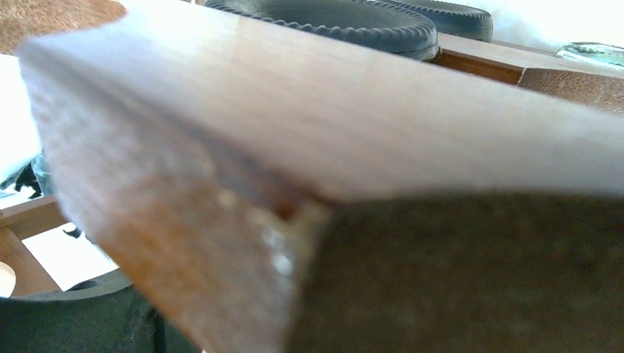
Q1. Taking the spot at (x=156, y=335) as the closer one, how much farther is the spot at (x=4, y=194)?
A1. 30.2 inches

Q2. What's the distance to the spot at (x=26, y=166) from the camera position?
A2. 31.3 inches

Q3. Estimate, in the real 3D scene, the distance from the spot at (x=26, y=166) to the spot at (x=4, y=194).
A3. 4.2 inches

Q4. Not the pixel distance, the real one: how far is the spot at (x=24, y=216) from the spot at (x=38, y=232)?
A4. 0.7 inches

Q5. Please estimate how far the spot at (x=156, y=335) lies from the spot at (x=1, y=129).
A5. 34.2 inches

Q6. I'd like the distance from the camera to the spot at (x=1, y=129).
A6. 25.5 inches

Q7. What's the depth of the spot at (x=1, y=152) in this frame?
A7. 27.9 inches

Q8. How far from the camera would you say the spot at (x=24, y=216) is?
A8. 10.7 inches

